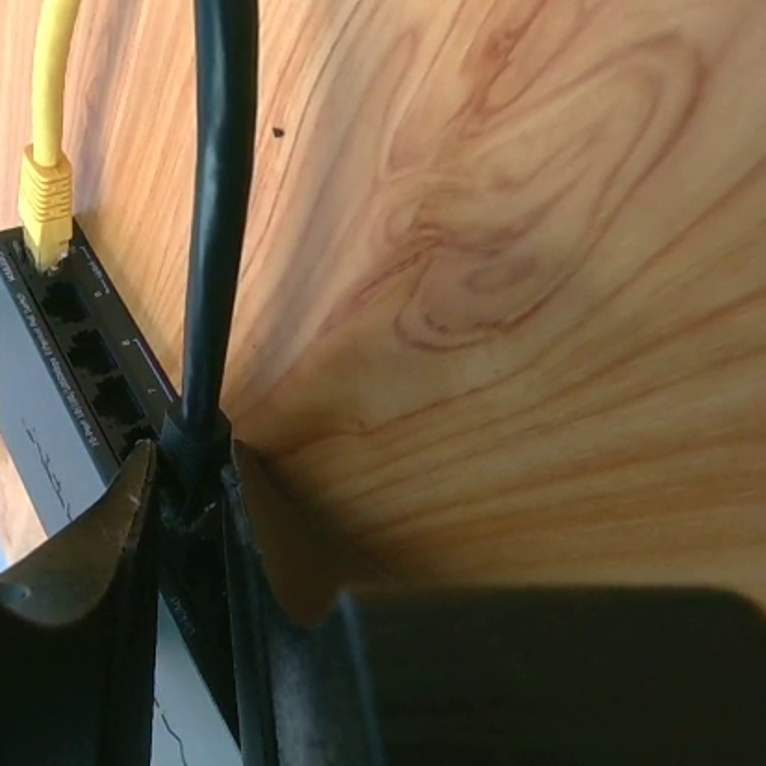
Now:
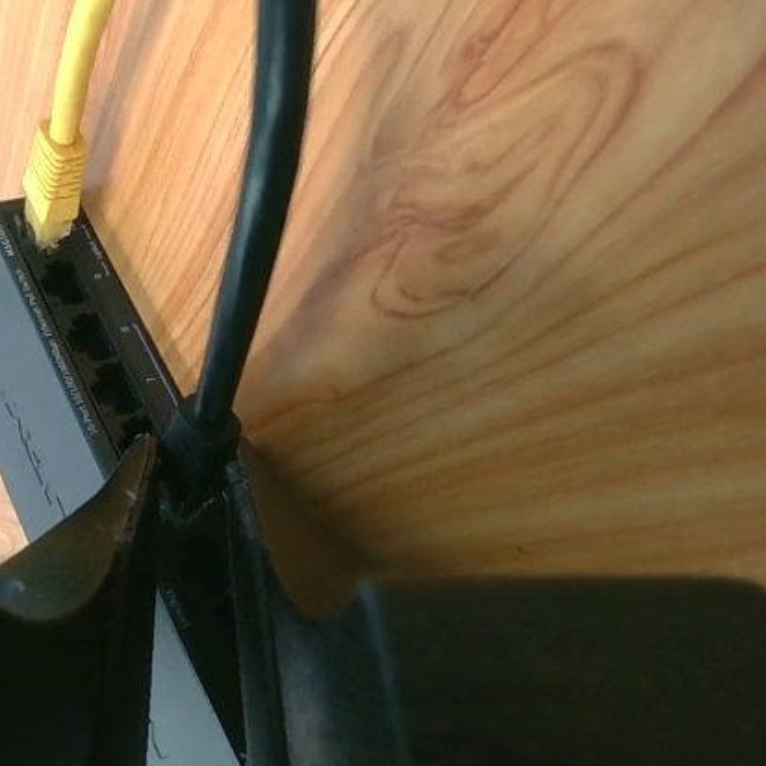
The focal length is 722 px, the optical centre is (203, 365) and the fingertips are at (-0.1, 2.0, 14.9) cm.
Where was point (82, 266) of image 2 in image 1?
[82, 285]
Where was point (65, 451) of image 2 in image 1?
[73, 464]
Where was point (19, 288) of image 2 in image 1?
[21, 311]
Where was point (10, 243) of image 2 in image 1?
[11, 269]
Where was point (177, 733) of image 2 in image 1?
[205, 749]
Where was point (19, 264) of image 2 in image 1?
[20, 288]
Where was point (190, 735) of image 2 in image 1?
[217, 751]
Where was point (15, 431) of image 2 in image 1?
[34, 450]
